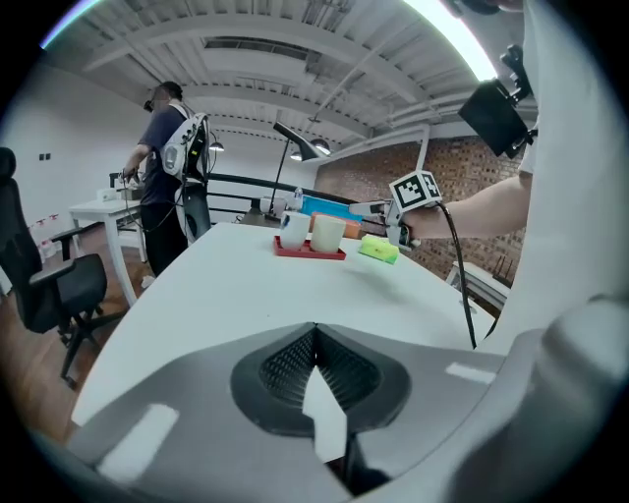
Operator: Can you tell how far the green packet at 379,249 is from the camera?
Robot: Approx. 49.3 centimetres
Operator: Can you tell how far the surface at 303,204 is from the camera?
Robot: Approx. 104.4 centimetres
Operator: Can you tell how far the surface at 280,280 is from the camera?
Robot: Approx. 26.7 centimetres
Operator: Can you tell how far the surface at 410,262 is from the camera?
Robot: Approx. 55.5 centimetres
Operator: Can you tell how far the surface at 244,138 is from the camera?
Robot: Approx. 412.3 centimetres
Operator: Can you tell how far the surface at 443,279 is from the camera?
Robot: Approx. 155.4 centimetres
